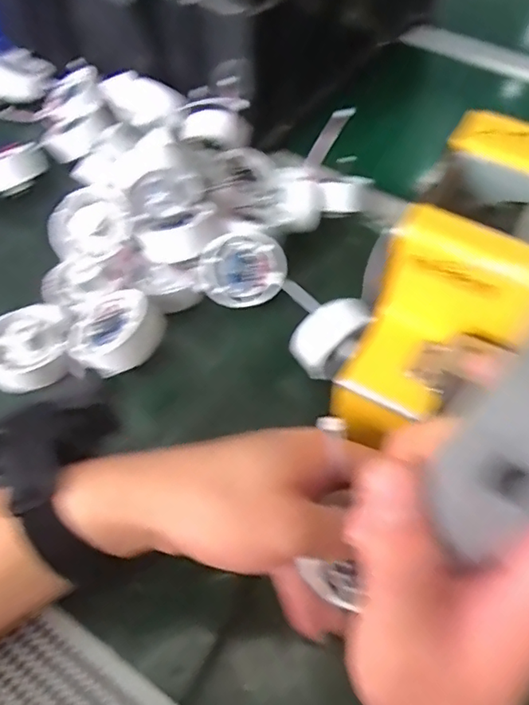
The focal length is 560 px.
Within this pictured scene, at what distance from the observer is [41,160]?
0.506m

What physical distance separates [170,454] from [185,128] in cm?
32.2

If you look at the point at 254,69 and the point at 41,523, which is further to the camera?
the point at 254,69

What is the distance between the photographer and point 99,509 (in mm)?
251

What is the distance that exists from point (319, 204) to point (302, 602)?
28.4cm

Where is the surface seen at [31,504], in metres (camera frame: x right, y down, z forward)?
(-0.097, 0.063, 0.258)

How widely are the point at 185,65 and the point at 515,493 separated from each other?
48.2 centimetres

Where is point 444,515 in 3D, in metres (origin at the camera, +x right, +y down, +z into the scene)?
(0.048, 0.043, 0.152)

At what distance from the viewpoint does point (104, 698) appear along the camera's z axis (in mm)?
296

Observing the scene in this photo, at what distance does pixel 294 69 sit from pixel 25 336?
34.2 centimetres

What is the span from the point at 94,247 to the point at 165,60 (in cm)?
21.0

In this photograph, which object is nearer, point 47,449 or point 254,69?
point 47,449

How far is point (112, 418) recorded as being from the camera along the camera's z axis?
0.990 feet

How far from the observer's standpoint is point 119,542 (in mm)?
265

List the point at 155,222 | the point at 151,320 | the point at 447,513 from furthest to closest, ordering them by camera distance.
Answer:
the point at 155,222, the point at 151,320, the point at 447,513

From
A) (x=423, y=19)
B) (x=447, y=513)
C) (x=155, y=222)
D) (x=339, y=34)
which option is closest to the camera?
(x=447, y=513)

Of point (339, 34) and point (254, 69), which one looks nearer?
point (254, 69)

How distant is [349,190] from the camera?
0.433m

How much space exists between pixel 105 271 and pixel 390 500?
0.327 m

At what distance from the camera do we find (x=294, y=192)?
439 millimetres

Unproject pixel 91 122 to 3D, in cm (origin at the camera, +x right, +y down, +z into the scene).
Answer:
(-16.0, -21.4, 51.5)

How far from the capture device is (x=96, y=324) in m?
0.397

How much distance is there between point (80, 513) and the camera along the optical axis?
25.2cm
